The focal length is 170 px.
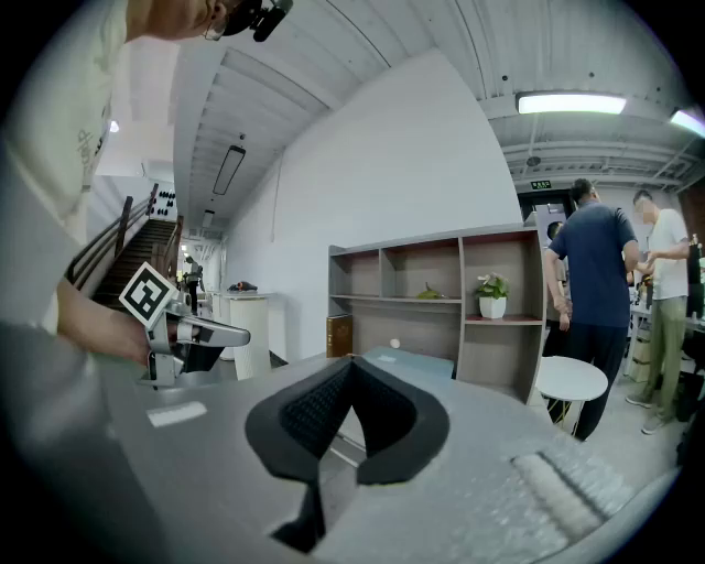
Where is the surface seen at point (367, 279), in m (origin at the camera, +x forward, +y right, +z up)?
(0.865, 0.078, -0.015)

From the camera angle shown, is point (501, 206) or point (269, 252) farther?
point (269, 252)

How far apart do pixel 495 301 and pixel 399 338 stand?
442 millimetres

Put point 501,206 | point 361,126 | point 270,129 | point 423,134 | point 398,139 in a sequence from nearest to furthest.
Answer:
point 501,206 → point 423,134 → point 398,139 → point 361,126 → point 270,129

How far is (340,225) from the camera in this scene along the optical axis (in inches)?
40.43

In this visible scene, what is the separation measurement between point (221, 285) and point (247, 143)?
3451 mm

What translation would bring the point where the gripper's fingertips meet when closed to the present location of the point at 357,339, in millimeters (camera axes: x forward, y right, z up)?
(783, 35, -300)

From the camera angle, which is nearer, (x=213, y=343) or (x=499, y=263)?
(x=213, y=343)

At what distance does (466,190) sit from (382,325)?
72.3 centimetres

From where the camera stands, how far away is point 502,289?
40.4cm

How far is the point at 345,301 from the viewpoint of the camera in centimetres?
93.2

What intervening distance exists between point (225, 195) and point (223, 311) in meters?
2.741

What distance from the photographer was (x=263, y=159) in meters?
1.959

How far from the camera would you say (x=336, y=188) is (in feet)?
3.533

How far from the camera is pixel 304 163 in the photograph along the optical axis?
54.92 inches

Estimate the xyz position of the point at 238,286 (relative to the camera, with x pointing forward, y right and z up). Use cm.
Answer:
(135.7, -104.9, -9.8)

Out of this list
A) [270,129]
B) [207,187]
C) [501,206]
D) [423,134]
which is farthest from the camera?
[207,187]

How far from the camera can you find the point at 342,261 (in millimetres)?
929

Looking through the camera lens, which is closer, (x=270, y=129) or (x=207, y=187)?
(x=270, y=129)

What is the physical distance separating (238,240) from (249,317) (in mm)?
2462

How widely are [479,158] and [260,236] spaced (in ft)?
7.460

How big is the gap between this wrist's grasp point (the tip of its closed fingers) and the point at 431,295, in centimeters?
55.5

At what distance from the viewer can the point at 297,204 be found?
4.572ft

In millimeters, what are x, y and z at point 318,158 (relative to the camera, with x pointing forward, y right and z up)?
(1249, -290, 1024)

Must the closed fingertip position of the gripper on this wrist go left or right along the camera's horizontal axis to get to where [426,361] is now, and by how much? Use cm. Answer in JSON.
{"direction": "right", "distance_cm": 26.9}

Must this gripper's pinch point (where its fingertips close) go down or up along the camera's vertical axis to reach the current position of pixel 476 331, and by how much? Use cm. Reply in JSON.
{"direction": "down", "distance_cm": 15.5}

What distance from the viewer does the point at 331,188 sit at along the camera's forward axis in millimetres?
1113
